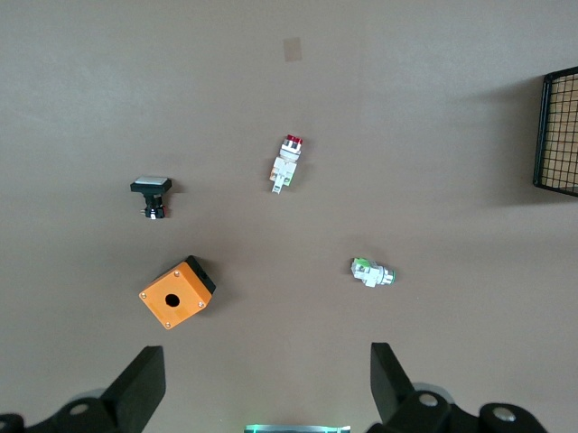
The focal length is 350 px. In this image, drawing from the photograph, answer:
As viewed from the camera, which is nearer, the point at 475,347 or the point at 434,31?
the point at 434,31

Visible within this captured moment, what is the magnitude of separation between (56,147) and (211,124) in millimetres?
241

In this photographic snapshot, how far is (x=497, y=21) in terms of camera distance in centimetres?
46.1

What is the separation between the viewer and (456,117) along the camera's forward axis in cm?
49.4

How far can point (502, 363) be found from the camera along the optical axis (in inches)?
23.46

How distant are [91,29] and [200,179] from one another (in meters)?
0.25

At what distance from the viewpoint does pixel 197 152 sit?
51.9 cm

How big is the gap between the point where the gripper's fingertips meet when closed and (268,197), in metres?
0.38

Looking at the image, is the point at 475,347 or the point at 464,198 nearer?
the point at 464,198

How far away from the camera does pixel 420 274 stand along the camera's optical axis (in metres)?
0.56

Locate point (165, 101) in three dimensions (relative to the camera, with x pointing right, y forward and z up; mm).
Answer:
(-182, 502, 171)

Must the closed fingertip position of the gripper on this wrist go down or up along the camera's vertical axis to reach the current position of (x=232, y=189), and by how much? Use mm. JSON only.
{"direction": "up", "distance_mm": 109}

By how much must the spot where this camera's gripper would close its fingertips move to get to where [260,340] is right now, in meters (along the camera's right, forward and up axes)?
(-0.043, 0.436, -0.144)

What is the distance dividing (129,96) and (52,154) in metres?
0.15

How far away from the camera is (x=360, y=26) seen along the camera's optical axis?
0.47m

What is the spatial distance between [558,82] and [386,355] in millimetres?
524

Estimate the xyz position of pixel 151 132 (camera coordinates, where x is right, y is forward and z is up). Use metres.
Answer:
(-0.207, 0.514, 0.130)

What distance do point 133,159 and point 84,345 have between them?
0.35m

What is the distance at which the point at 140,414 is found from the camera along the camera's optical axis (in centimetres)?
12.7

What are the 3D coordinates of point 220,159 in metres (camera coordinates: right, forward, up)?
(-0.106, 0.521, 0.091)

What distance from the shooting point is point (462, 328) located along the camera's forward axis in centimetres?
58.1

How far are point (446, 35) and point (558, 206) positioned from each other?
304 mm

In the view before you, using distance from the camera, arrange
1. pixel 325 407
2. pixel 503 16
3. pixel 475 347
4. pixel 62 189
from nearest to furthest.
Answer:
pixel 503 16 < pixel 62 189 < pixel 475 347 < pixel 325 407

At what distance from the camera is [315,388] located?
2.039 ft

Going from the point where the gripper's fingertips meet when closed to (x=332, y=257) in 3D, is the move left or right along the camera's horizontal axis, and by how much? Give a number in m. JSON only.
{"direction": "right", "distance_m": 0.075}

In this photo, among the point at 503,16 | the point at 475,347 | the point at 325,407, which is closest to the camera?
the point at 503,16

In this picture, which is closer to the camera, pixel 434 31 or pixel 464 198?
pixel 434 31
